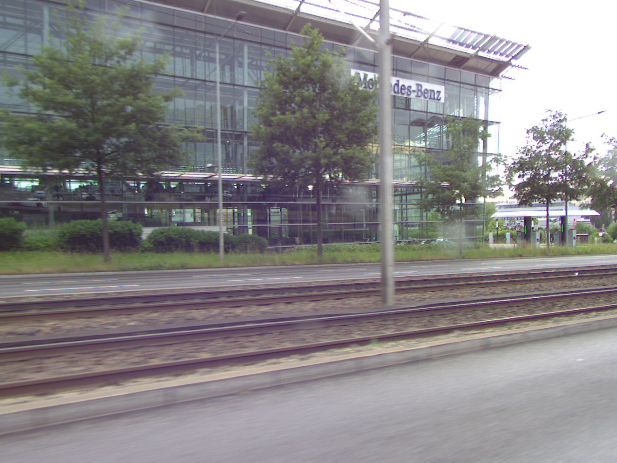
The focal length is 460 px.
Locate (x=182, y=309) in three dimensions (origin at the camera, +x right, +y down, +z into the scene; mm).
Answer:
(-2320, 1371, 8188)

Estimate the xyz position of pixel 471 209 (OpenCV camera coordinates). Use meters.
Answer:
(11.56, -1.54, 33.55)

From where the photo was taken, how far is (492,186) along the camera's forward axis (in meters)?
32.6

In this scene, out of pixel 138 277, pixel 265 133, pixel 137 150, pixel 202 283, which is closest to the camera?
pixel 202 283

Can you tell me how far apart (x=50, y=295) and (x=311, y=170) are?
1611cm

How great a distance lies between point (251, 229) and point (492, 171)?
1637 cm

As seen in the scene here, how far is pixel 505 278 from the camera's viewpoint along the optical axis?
14578 mm

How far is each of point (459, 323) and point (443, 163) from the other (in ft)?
88.2

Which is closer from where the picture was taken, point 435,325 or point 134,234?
point 435,325

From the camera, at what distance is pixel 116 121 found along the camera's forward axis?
17.7m

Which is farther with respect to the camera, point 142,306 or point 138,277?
point 138,277

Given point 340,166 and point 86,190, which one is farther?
point 86,190

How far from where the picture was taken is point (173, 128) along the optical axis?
18.6m

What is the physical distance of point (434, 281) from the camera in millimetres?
12670

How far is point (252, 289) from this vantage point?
36.9 feet

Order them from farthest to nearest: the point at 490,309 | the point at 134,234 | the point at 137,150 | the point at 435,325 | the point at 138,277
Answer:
the point at 134,234
the point at 137,150
the point at 138,277
the point at 490,309
the point at 435,325

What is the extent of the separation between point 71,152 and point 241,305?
47.8 ft

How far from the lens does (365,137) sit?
28.6 meters

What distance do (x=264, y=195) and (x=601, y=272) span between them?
87.5 feet

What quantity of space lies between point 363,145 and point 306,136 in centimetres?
577

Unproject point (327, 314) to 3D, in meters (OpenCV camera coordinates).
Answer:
(0.32, 1.43, 8.20)

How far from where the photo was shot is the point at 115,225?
25449 mm

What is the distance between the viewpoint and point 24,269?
17.4 m
